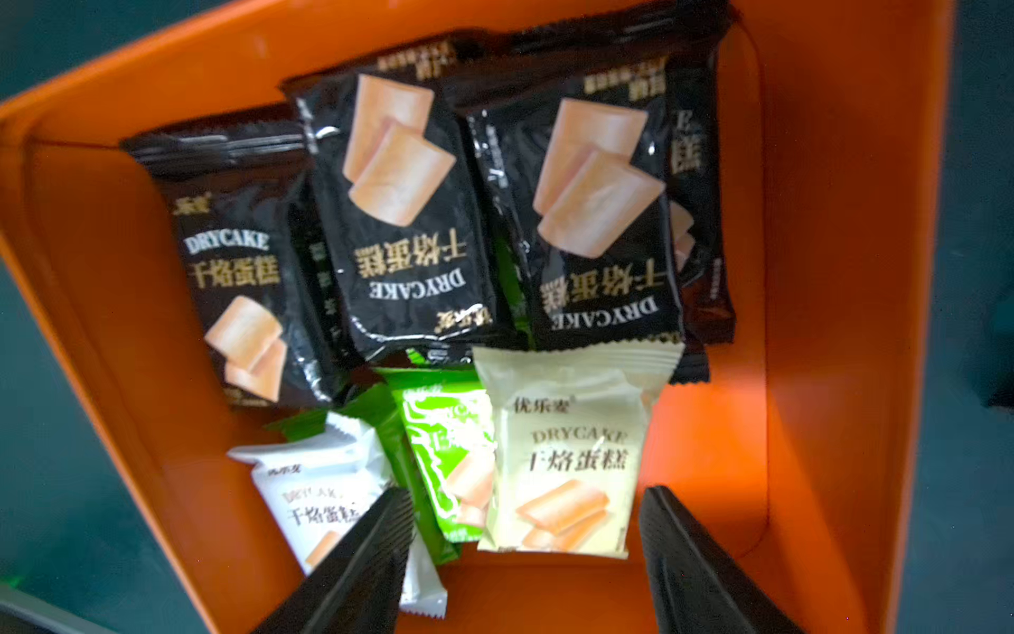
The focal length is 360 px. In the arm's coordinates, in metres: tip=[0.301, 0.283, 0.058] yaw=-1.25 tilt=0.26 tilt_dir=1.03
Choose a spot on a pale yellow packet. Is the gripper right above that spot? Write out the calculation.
Pale yellow packet: pixel (572, 401)
Spot straight below the gripper: (532, 499)
Gap right in the image ≈ 0.009 m
Gap up in the image ≈ 0.028 m
Image right, in the arm's axes = (cos(yaw), sin(yaw)) = (cos(-1.25), sin(-1.25)) = (0.315, -0.949)
Image up, in the arm's axes = (-sin(yaw), cos(yaw)) = (0.949, 0.315)
Move = gap right * image right + gap up * image up = 0.009 * (0.315, -0.949) + 0.028 * (0.949, 0.315) = (0.029, 0.000) m
New position = tip + move = (0.301, 0.283) + (0.029, 0.000) = (0.330, 0.283) m
Length of the move = sqrt(0.029^2 + 0.000^2) = 0.029 m
Lined up (within 0.02 m)? 0.029 >= 0.02, so no
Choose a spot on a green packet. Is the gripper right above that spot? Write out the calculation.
Green packet: pixel (375, 408)
Spot straight below the gripper: (532, 499)
Gap right in the image ≈ -0.059 m
Gap up in the image ≈ 0.011 m
Image right, in the arm's axes = (cos(yaw), sin(yaw)) = (cos(-1.25), sin(-1.25)) = (0.315, -0.949)
Image up, in the arm's axes = (-sin(yaw), cos(yaw)) = (0.949, 0.315)
Move = gap right * image right + gap up * image up = -0.059 * (0.315, -0.949) + 0.011 * (0.949, 0.315) = (-0.008, 0.059) m
New position = tip + move = (0.301, 0.283) + (-0.008, 0.059) = (0.293, 0.342) m
Length of the move = sqrt((-0.008)^2 + 0.059^2) = 0.060 m
Lined up (within 0.02 m)? 0.060 >= 0.02, so no
